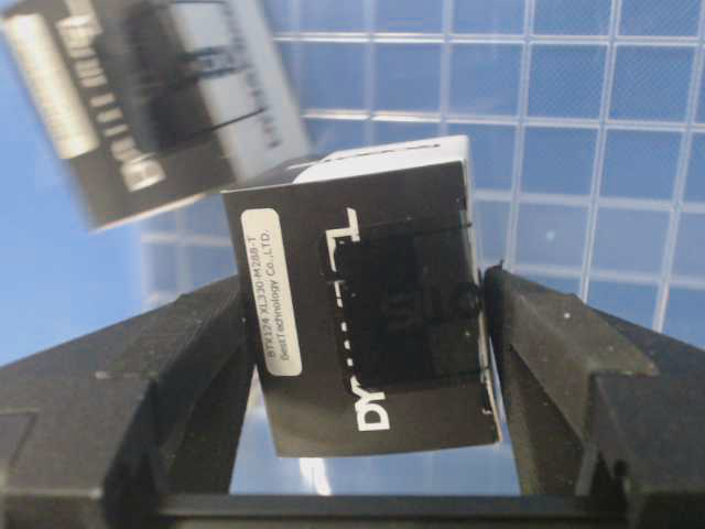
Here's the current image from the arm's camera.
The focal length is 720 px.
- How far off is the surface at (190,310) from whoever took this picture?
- 12.1 cm
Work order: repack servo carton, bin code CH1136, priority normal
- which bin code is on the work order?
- Bin code CH1136
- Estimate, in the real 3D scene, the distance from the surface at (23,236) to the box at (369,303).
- 19.1 cm
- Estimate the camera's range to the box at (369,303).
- 12.3 cm
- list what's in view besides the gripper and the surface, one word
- Boxes
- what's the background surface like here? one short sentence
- It's a blue surface with a pale grid pattern.
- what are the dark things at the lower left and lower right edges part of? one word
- Gripper
